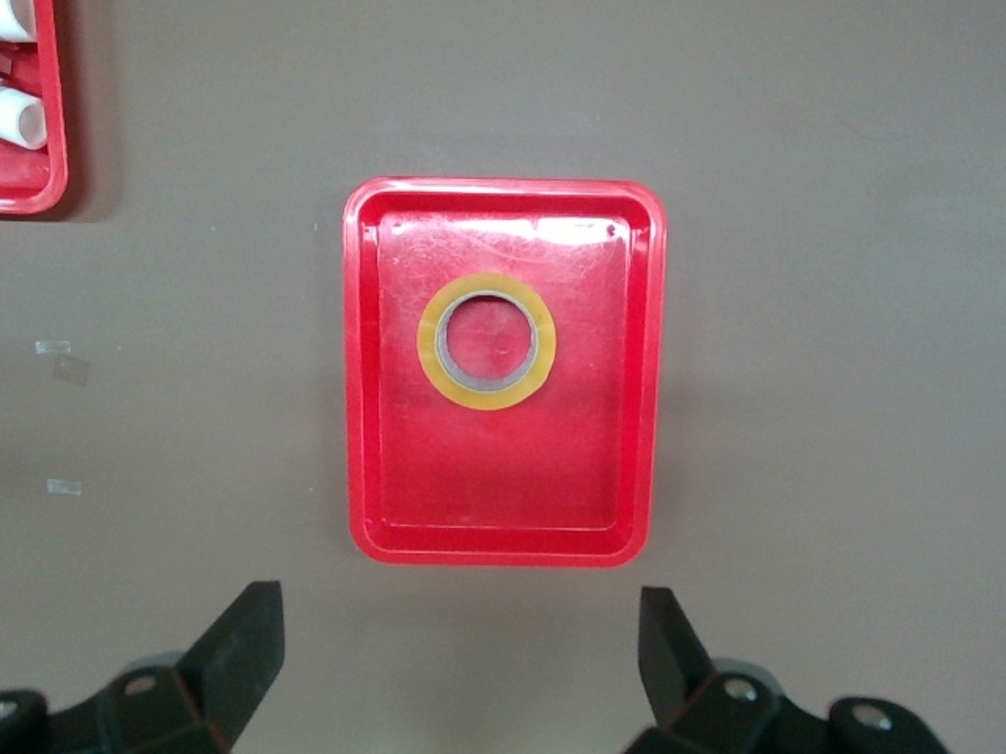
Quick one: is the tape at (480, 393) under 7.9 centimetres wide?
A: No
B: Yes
A: No
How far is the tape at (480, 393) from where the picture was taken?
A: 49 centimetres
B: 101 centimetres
A: 49 centimetres
